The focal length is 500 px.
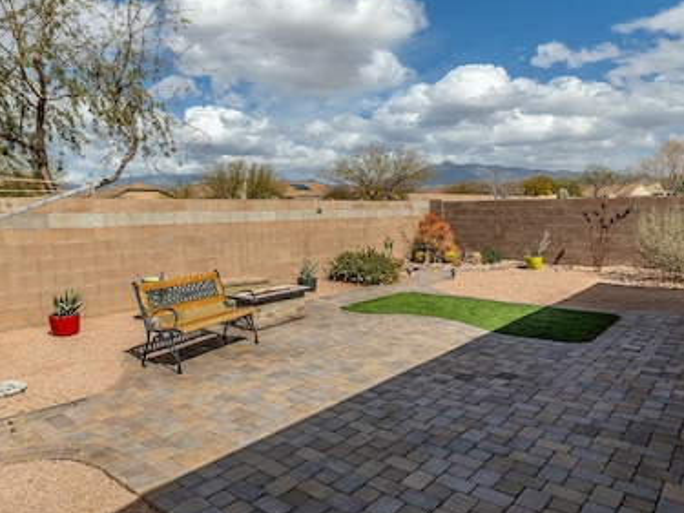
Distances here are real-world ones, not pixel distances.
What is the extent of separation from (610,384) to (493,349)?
1.55m

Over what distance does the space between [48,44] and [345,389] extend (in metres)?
10.8

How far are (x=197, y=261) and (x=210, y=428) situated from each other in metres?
6.65

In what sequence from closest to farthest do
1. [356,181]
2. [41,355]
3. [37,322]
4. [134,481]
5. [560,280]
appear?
[134,481] < [41,355] < [37,322] < [560,280] < [356,181]

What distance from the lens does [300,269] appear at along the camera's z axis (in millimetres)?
13317

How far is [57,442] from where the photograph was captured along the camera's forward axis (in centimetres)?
407

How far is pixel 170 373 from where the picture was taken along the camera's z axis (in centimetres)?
589

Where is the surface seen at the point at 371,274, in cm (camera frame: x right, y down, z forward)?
(69, 46, 1304)

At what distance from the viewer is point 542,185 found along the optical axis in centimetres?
3590

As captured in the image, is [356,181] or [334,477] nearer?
[334,477]

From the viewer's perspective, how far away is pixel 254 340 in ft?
24.2

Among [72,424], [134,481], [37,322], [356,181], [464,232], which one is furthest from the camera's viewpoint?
[356,181]

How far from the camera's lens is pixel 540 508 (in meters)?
3.41

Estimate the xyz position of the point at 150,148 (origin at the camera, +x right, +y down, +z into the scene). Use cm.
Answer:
(-514, -287, 1276)

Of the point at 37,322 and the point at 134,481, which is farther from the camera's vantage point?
the point at 37,322

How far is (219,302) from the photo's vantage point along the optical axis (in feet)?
24.5

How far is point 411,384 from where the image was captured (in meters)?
5.66

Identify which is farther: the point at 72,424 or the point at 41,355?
the point at 41,355

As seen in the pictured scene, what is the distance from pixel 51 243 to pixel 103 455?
5.78 metres

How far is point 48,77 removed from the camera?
36.1 ft

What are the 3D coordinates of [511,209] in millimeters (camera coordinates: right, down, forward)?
(5500, -1586, 17142)

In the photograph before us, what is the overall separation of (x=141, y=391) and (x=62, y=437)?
115 centimetres

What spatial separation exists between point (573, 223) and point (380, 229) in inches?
228
